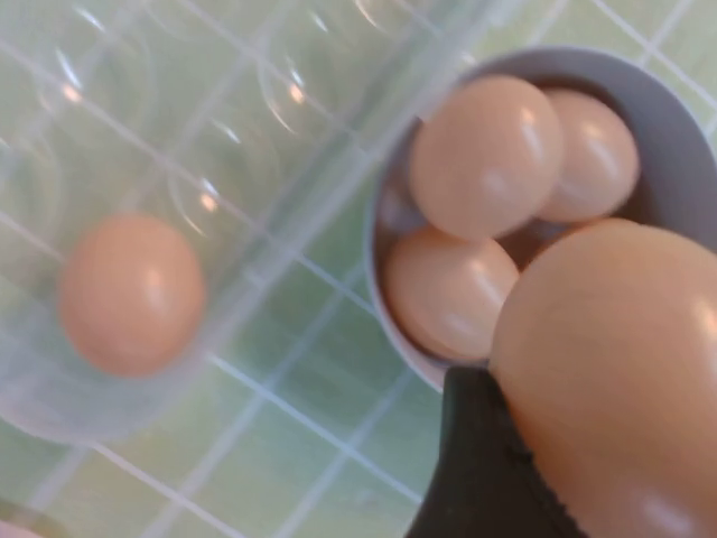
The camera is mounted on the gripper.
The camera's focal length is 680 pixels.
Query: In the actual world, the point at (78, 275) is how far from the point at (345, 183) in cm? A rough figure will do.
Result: About 10cm.
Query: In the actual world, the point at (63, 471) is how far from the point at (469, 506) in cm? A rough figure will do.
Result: About 22cm.
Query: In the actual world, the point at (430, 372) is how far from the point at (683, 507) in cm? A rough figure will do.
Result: About 13cm.
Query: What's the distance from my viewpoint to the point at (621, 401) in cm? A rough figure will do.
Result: Looks like 10cm.
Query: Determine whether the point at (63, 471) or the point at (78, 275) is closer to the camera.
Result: The point at (78, 275) is in front.
